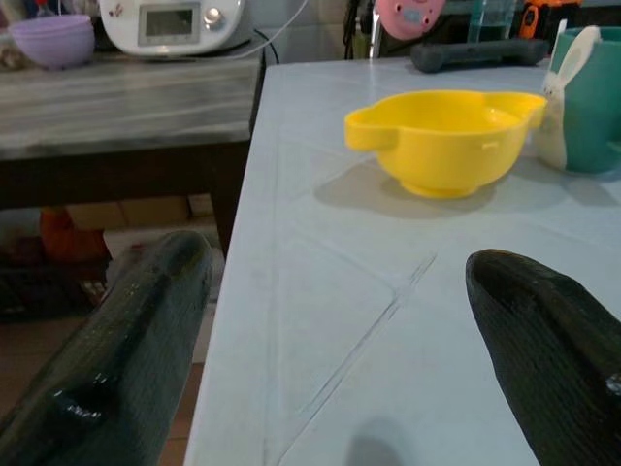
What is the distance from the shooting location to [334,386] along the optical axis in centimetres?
16.0

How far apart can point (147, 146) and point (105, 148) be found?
0.048 m

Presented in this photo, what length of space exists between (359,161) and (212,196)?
240 millimetres

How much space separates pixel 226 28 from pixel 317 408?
0.767m

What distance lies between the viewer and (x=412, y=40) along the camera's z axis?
0.711 meters

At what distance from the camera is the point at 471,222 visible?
0.255 metres

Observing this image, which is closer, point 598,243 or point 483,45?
point 598,243

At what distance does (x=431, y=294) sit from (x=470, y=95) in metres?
0.193

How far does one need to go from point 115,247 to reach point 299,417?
41.11 inches

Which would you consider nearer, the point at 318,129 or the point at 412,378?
the point at 412,378

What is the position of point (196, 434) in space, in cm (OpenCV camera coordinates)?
(-4.5, 7.6, 14.7)

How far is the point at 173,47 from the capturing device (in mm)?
751

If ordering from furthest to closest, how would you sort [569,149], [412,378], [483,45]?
[483,45] → [569,149] → [412,378]

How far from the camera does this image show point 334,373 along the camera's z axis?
6.51 inches

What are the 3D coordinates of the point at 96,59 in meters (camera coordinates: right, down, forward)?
(-0.466, -0.366, 0.834)

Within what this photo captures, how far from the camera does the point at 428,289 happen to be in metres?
0.203

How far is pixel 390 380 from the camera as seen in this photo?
161mm

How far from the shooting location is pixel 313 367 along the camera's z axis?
16.8 centimetres

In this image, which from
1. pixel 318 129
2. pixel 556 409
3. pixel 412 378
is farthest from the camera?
pixel 318 129

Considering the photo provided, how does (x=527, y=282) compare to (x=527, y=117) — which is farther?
(x=527, y=117)

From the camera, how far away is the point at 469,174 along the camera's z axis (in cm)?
25.8

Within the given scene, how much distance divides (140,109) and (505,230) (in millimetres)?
473

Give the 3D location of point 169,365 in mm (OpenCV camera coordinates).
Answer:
(-27, 25, 73)
